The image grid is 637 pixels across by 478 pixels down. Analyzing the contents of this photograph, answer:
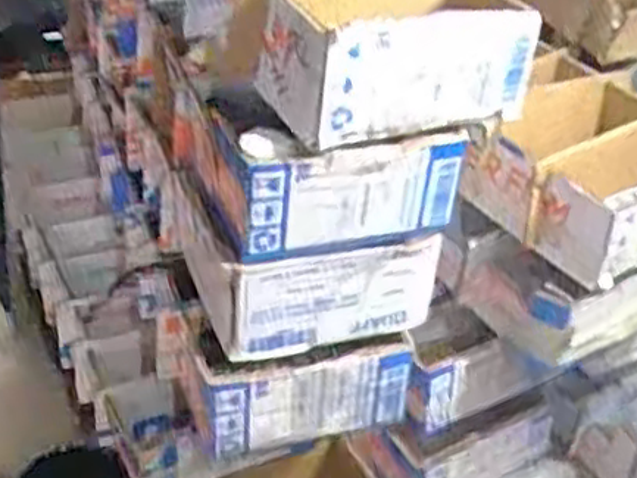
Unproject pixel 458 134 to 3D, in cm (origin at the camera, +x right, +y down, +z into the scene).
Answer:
(9.1, -6.8, 59.8)

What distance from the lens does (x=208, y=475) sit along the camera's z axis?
71.9 centimetres

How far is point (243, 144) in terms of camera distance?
1.806 feet

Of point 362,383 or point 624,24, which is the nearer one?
point 362,383

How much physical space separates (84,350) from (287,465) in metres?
0.202

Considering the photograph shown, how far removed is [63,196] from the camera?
0.990 metres

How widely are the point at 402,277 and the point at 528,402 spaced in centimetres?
28.8

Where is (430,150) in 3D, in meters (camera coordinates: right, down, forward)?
(0.072, -0.057, 0.594)

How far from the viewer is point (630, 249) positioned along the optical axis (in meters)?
0.696

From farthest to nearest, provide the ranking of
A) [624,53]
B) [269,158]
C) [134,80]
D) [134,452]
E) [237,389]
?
[624,53], [134,80], [134,452], [237,389], [269,158]

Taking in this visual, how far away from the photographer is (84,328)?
0.831 metres

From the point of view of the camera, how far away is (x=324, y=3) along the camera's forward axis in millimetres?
602

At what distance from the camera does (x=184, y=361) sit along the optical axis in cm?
70.8

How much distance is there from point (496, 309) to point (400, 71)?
352 millimetres

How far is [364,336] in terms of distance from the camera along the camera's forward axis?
2.187 ft

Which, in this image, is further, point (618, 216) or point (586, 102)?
point (586, 102)

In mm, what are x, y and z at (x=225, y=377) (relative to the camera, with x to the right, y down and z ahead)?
(-62, 93, 628)

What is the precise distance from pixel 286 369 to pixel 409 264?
0.112 m

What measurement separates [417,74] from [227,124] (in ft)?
0.473

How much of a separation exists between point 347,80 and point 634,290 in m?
0.341

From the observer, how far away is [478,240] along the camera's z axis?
2.604ft

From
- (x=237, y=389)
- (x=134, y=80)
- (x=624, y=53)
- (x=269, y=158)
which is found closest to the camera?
(x=269, y=158)

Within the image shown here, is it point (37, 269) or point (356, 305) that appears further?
point (37, 269)
